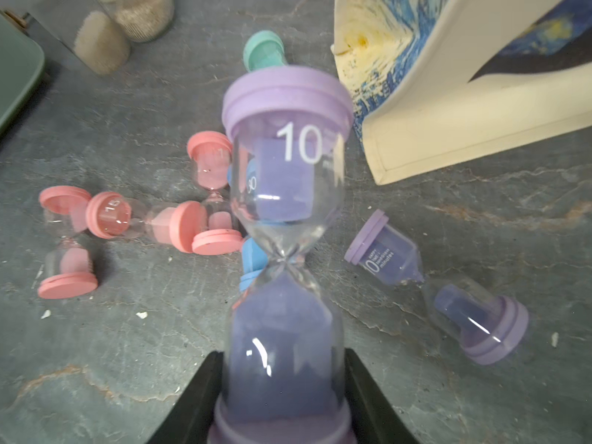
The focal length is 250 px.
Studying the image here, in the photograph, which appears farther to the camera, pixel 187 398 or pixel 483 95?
pixel 483 95

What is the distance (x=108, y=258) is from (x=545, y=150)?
0.408 m

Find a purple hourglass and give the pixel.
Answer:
(284, 249)

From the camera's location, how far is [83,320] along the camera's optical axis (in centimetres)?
23.6

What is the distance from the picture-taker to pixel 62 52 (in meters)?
0.357

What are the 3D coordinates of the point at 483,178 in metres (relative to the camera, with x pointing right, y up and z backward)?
(0.152, 0.033, -0.212)

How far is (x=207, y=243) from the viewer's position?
0.192 m

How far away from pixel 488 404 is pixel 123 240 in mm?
336

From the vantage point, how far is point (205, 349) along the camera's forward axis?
0.211 m

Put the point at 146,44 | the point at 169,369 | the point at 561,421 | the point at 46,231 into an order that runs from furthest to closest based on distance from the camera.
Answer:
the point at 146,44, the point at 46,231, the point at 169,369, the point at 561,421

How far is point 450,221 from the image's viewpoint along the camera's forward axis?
20.8 centimetres

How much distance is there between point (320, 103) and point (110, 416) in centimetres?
29.1

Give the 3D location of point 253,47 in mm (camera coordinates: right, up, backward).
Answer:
(-42, 159, -240)

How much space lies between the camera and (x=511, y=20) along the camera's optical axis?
0.405 feet

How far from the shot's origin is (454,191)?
0.699 ft

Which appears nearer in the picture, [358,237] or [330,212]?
[330,212]

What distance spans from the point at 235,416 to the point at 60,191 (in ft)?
0.951

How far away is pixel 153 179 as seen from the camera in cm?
26.7
